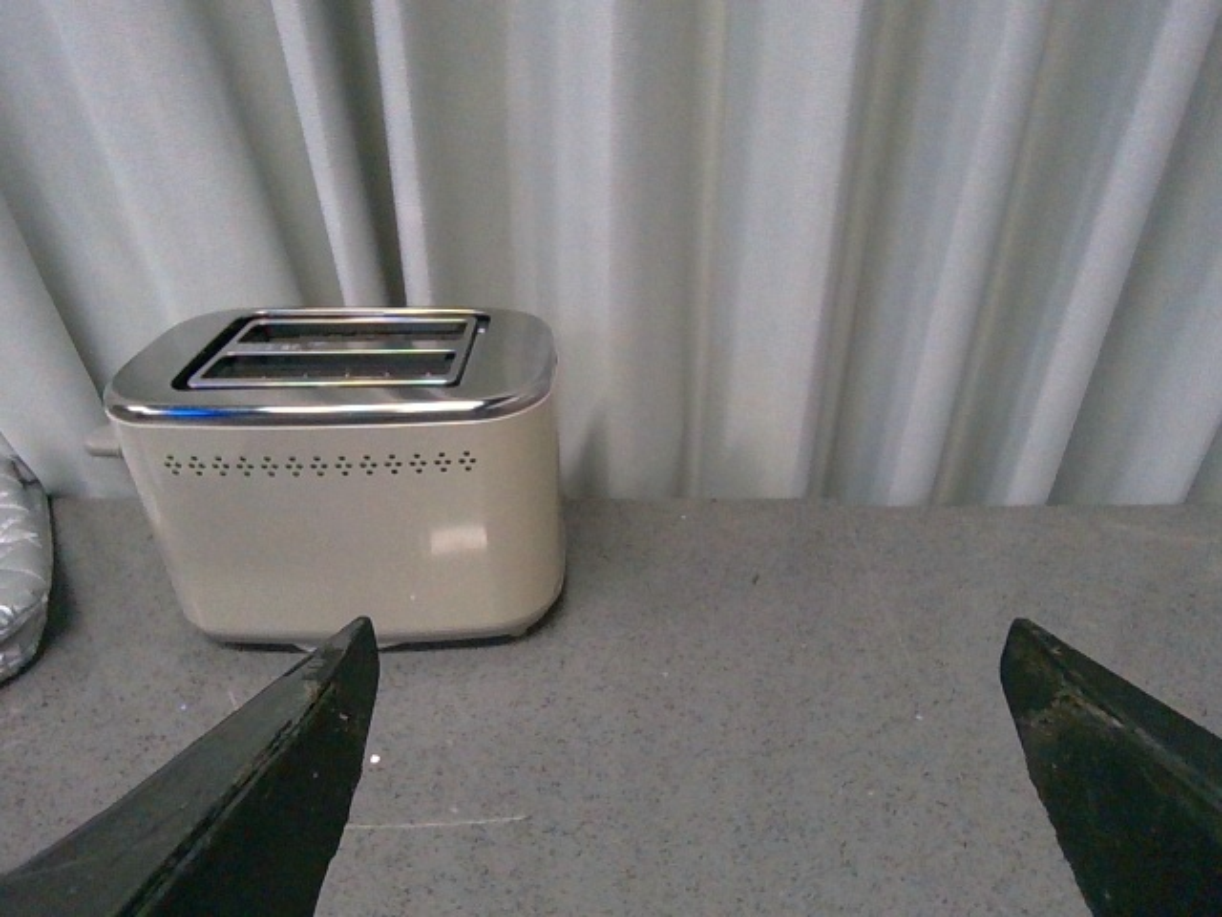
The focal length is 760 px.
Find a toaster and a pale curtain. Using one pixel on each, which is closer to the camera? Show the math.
Toaster: at (346, 480), depth: about 41.8 cm
Pale curtain: at (860, 230), depth: about 57.8 cm
Depths: 41.8 < 57.8
Answer: toaster
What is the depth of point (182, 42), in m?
0.48
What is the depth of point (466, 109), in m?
0.55
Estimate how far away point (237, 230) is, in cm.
53.9
